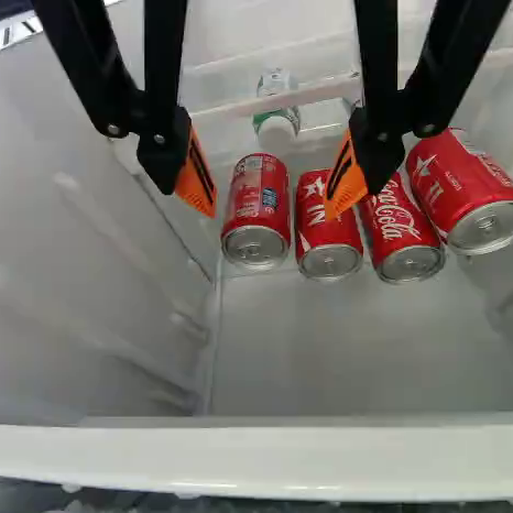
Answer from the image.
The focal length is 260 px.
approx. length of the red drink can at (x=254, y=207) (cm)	10.7
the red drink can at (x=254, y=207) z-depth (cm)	20.2
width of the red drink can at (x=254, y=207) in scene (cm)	5.2
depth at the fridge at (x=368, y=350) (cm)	34.1
